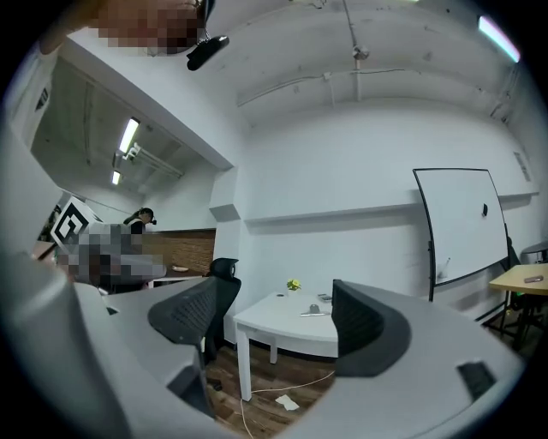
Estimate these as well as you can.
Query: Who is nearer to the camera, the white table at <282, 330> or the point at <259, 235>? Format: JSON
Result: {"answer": "white table at <282, 330>"}
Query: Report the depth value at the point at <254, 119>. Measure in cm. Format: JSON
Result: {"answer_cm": 186.1}
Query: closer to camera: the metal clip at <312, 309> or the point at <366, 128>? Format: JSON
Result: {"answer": "metal clip at <312, 309>"}
